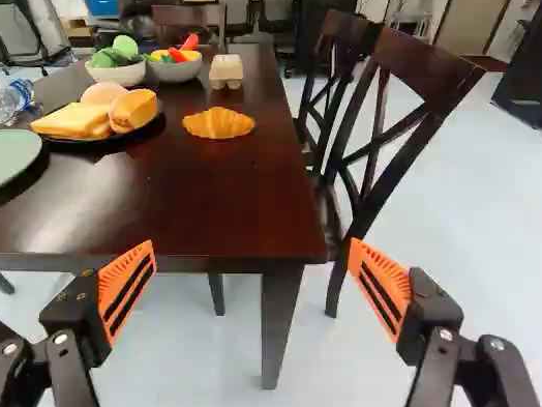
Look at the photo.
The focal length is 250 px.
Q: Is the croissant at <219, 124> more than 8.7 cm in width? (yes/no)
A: no
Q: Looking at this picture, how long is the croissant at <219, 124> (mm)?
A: 148 mm
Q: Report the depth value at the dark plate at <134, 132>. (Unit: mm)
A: 507 mm
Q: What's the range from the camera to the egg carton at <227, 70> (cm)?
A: 69 cm
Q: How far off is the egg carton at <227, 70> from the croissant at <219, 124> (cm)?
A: 29 cm
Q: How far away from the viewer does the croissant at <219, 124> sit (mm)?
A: 482 mm
